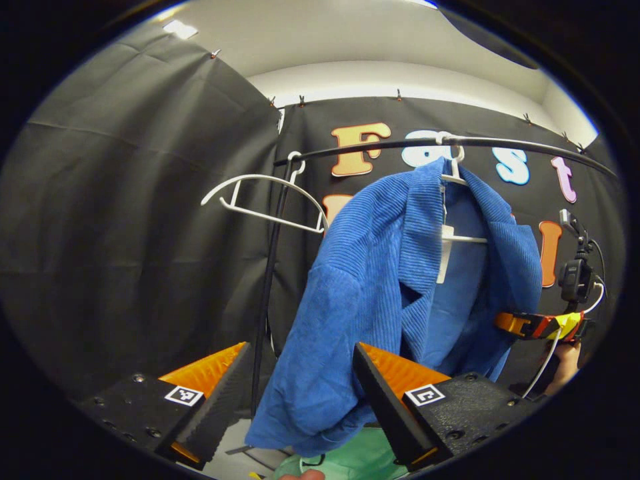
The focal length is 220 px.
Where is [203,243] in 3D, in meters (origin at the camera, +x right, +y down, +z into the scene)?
(-0.427, 0.014, 0.695)

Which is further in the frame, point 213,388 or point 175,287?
point 175,287

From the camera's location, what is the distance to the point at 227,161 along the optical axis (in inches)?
30.26

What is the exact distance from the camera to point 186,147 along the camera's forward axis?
0.566 metres

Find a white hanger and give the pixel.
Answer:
[455, 179]

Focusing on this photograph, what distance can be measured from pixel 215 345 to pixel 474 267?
3.070 ft

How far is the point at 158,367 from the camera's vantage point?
1.459 feet

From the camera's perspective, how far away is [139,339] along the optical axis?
41.8 cm

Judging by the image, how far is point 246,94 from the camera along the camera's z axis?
2.547ft

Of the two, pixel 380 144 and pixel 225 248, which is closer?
pixel 380 144

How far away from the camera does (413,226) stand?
21.3 centimetres

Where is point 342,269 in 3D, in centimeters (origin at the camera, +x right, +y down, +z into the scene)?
(2.0, 2.9, 18.5)

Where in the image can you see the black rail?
(481, 143)

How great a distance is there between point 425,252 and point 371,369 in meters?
0.157

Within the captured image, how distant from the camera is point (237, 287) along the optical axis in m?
0.867

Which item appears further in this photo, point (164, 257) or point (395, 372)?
point (164, 257)

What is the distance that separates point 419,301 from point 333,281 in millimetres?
106

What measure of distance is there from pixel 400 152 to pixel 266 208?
0.685 meters

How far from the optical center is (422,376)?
8.2 cm
